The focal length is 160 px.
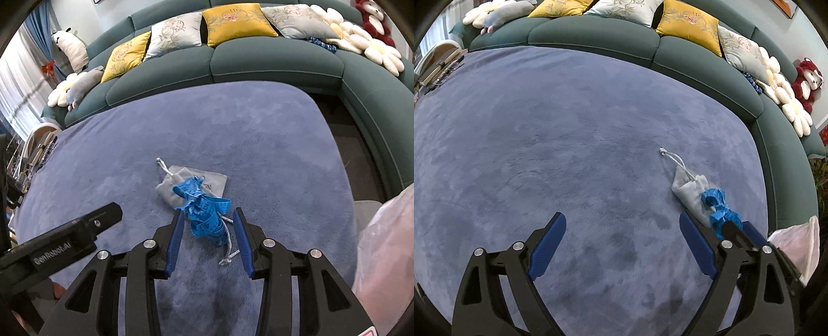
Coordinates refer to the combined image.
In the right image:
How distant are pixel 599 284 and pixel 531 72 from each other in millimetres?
342

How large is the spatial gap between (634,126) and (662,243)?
14.9cm

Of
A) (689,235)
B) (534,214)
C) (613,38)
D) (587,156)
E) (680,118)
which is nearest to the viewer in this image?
(689,235)

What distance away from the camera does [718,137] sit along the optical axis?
242mm

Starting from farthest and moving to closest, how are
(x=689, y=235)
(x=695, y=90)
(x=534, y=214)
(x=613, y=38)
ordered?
(x=613, y=38)
(x=695, y=90)
(x=534, y=214)
(x=689, y=235)

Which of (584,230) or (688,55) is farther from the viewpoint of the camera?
(688,55)

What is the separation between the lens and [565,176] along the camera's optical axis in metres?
0.158

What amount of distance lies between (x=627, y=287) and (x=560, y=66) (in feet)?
1.168

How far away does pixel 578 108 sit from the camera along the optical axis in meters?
0.203

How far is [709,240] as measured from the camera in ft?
0.241

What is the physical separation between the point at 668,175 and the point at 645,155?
0.037 meters

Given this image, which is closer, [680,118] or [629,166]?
[629,166]

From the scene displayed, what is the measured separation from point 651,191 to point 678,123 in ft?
0.413

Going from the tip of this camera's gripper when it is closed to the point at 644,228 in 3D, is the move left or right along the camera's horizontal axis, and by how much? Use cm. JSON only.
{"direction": "right", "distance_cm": 2.3}

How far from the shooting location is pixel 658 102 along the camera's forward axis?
0.243 m

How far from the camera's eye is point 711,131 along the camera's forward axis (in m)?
0.242

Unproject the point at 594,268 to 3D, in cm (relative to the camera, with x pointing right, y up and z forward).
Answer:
(-2.4, -9.3, 12.3)

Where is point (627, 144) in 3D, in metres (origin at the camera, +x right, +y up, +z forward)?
(0.007, 0.028, 0.192)

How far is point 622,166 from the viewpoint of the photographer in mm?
177

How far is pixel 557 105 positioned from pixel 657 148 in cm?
15.0

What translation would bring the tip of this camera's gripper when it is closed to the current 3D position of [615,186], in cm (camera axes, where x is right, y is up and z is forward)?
(-0.6, 1.5, 3.4)

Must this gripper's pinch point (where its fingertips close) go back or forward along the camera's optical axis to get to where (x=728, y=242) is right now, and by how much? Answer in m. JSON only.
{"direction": "back", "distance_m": 0.063}

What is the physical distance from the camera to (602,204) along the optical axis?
0.154 meters

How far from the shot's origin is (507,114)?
0.176 m

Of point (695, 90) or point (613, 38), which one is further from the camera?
point (613, 38)

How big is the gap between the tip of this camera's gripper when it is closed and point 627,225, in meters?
0.029

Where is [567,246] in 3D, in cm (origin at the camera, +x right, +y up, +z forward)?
(-5.0, -7.3, 12.8)
